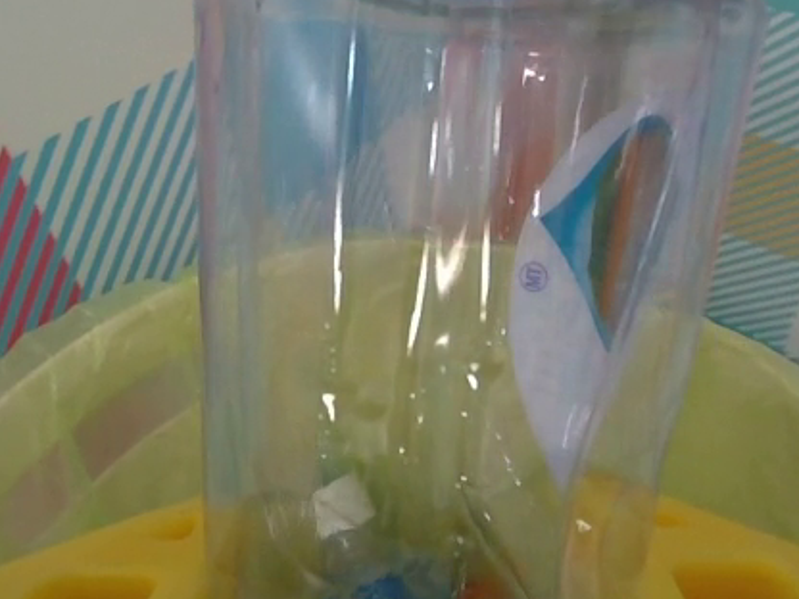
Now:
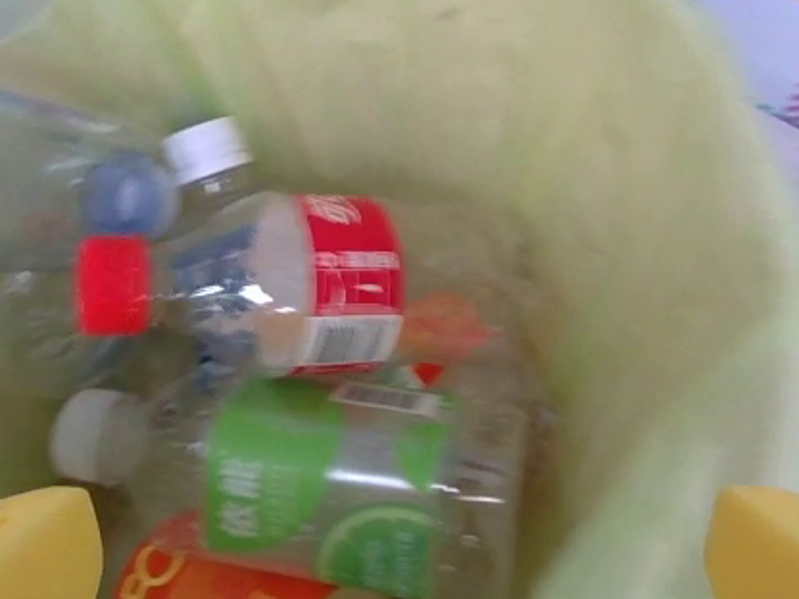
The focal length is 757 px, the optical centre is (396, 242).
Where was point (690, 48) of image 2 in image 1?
out of view
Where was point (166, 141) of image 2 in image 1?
[313, 487]
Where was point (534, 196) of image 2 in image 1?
hidden
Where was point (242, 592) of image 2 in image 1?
out of view
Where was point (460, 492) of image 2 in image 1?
out of view
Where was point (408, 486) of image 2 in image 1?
out of view
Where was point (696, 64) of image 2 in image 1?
out of view
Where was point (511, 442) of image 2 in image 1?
out of view
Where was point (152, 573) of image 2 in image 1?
out of view
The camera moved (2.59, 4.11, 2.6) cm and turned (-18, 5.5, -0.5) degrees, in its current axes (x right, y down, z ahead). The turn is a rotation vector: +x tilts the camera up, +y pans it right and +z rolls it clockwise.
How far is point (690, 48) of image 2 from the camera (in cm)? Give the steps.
Same point in image 1: out of view, so can't triangulate
Depth by eye ≈ 17.1 cm
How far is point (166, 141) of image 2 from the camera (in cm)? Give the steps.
Same point in image 1: (313, 487)
Lens distortion: small
Without the rotation = (313, 487) rotated by (18, -5.5, 0.5) degrees = (243, 242)
Shift in y = 242 − 141 = 101 px
Pixels from centre = 242 − 242 = 0 px
Depth = (focal length × move down − pixels from centre × move ahead) ÷ shift = (757 × 4.11 − 0 × 2.6) ÷ 101 = (3111.27 − 0) ÷ 101 = 3111.27 ÷ 101 = 30.8 cm
